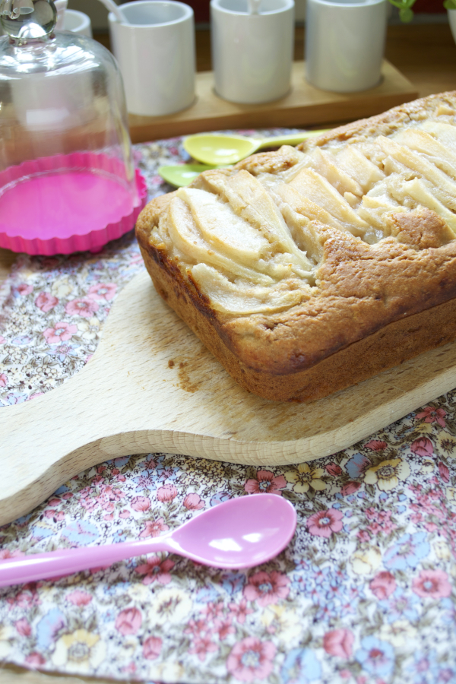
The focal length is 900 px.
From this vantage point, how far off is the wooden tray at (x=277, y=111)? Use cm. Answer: 69 cm
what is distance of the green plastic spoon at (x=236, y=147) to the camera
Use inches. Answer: 25 in
